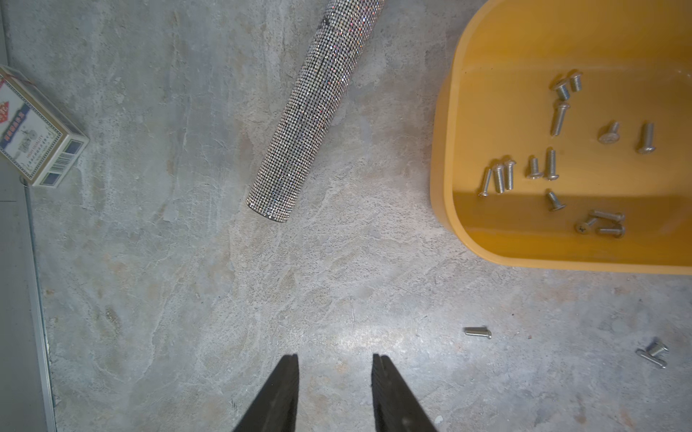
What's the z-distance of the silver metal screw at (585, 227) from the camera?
20.9 centimetres
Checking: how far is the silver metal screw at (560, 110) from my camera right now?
20.3 centimetres
